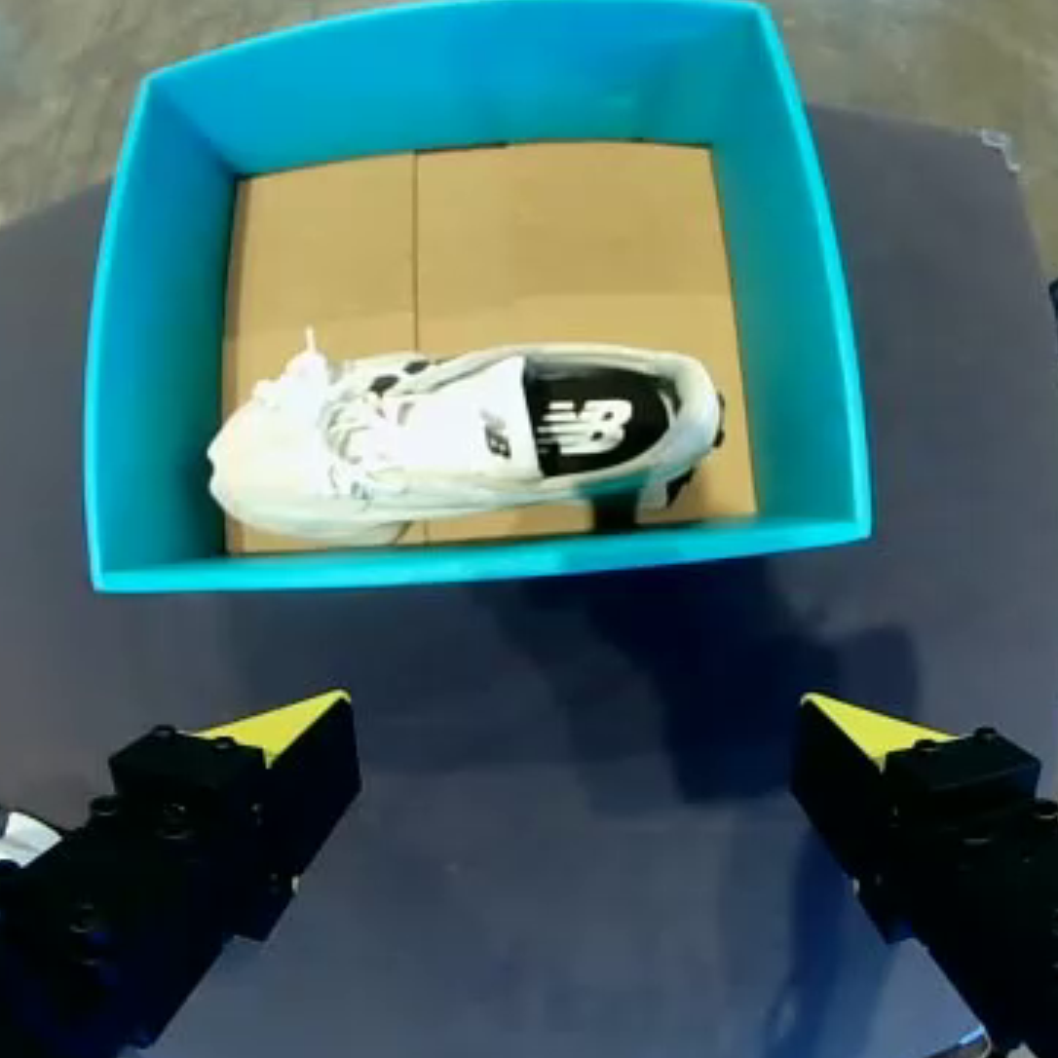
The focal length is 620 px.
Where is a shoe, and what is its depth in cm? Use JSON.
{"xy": [352, 451], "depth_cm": 28.7}
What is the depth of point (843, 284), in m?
0.258
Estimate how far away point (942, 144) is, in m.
0.416
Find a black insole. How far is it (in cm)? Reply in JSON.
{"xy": [600, 419], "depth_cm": 33.5}
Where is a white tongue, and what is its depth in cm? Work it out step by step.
Location: (469, 428)
Edge pixels: (455, 380), (468, 475)
Span in pixels = √((468 − 455)² + (475 − 380)²) = 96 px
Actual span ≈ 4.4 cm
Depth = focal length × actual span ÷ span in pixels = 620 × 4.4 ÷ 96 = 28.4 cm
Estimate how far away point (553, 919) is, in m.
0.372
